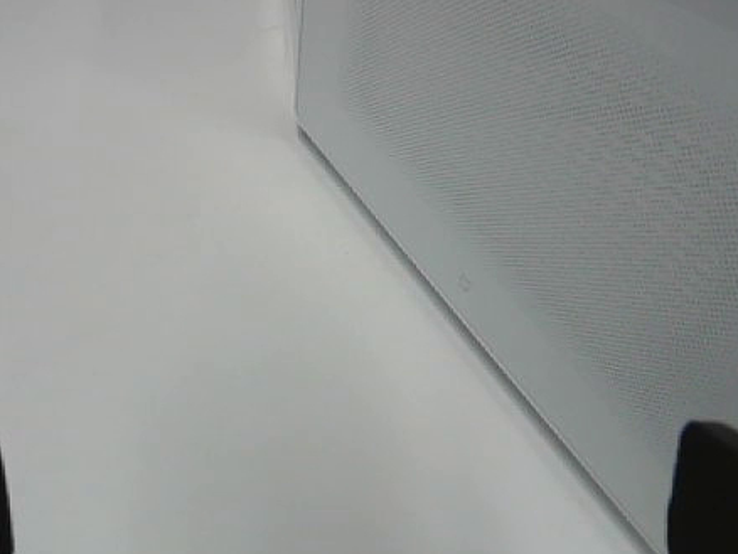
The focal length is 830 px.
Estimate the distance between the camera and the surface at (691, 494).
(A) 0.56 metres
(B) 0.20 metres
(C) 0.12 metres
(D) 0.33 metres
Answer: C
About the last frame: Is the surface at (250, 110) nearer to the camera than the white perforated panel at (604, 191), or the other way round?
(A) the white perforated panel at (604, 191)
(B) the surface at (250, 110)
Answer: A
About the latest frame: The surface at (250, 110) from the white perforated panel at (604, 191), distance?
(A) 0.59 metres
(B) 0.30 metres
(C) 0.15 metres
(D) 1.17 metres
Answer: B
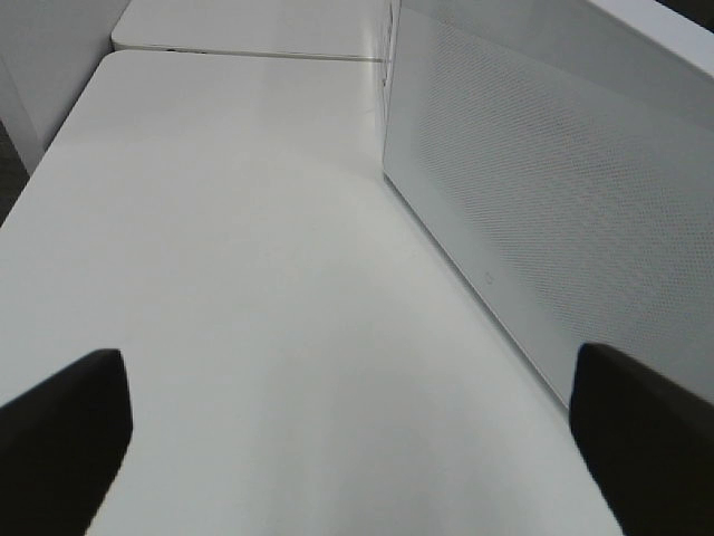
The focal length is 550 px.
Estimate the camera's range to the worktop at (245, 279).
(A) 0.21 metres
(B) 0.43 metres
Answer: B
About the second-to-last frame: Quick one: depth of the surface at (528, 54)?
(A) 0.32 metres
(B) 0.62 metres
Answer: A
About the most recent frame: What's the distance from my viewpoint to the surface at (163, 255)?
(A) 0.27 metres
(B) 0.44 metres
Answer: B
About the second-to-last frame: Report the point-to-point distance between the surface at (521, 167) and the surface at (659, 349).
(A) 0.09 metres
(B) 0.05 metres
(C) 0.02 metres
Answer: A
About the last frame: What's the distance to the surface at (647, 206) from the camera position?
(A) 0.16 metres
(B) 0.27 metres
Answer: B
